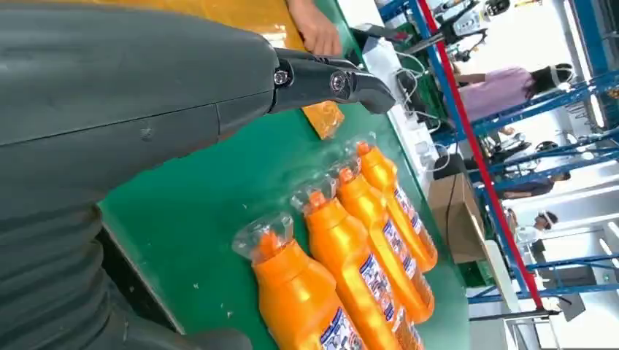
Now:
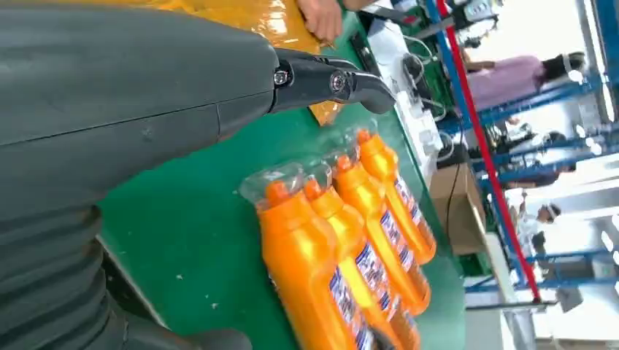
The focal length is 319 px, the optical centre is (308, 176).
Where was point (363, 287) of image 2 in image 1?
[368, 297]
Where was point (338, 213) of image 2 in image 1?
[342, 223]
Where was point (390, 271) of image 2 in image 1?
[394, 280]
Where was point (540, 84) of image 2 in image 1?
[530, 95]
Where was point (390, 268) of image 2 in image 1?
[394, 277]
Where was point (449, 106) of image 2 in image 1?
[443, 118]
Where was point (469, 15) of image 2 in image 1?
[458, 30]
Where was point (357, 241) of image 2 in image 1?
[361, 251]
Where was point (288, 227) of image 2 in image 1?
moved
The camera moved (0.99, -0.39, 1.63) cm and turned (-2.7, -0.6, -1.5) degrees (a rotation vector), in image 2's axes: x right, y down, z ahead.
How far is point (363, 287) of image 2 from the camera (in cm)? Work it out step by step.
Same point in image 1: (368, 297)
Lens distortion: small
Without the rotation = (368, 297) rotated by (2.7, 0.6, 1.5) degrees = (367, 282)
Disparity in y = 282 - 287 = -5 px, too small to triangulate
Depth ≈ 37.0 cm
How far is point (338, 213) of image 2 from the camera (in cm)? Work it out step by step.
Same point in image 1: (342, 223)
Lens distortion: small
Without the rotation = (342, 223) rotated by (2.7, 0.6, 1.5) degrees = (344, 209)
Disparity in x = 344 - 338 = 6 px, too small to triangulate
Depth ≈ 37.3 cm
